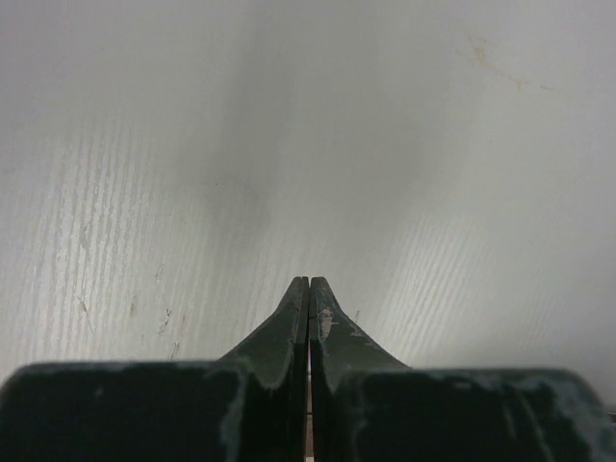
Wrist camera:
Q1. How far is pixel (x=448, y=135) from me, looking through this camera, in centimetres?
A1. The camera is 19.8 cm from pixel (x=448, y=135).

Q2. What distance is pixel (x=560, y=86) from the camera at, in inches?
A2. Depth: 8.2 in.

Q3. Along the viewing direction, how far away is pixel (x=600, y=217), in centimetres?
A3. Roughly 23.6 cm.

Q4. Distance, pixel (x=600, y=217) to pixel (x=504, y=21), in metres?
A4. I'd say 0.127 m.

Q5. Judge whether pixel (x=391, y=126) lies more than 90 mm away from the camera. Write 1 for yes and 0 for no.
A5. 1

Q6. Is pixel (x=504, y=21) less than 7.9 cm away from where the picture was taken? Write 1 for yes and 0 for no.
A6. 0

